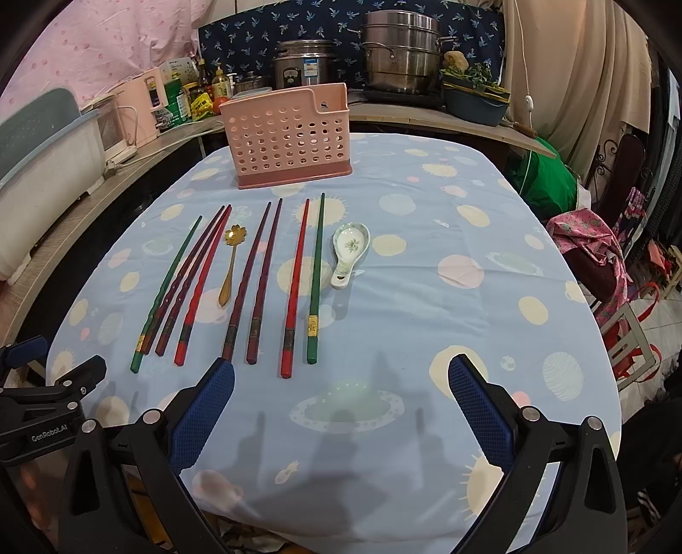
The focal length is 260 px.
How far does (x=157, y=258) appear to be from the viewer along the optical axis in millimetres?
282

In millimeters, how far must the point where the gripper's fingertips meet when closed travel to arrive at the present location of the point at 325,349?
70

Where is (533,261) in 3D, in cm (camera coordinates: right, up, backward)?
(22.5, 2.9, -25.1)

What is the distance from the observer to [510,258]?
255mm

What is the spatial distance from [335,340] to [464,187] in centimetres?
32.0

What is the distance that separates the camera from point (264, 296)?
9.19 inches

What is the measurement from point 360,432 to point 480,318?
13.8cm

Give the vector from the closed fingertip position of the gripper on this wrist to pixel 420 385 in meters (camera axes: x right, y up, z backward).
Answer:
(0.054, -0.033, -0.044)

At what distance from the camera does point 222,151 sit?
55.7 centimetres

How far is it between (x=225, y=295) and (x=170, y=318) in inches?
2.46

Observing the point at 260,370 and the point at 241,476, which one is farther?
the point at 260,370

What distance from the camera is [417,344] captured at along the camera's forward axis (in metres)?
0.195

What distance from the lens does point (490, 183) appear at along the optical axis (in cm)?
38.2

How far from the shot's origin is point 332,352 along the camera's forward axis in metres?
0.195

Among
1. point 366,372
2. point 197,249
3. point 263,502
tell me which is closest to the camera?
point 263,502

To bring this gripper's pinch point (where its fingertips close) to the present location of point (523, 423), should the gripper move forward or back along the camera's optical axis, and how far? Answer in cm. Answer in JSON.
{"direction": "back", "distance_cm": 7.0}

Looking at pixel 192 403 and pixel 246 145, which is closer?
pixel 192 403

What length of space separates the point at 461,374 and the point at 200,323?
21.5cm

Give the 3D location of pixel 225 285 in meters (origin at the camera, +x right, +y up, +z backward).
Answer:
(-0.115, 0.001, -0.242)

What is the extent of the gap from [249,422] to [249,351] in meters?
0.057

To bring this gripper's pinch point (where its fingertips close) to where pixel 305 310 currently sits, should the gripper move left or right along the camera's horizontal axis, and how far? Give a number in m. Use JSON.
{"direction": "left", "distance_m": 0.032}

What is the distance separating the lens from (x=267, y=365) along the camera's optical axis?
18.9 cm

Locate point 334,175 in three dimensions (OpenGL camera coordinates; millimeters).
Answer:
(-12, 173, -387)

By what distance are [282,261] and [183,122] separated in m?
0.874

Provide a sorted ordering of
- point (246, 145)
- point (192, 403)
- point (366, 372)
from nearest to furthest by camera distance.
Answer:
1. point (192, 403)
2. point (366, 372)
3. point (246, 145)

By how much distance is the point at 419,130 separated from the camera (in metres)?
0.632
